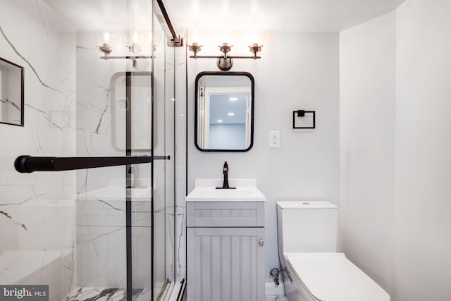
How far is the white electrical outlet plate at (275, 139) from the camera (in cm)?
176.7
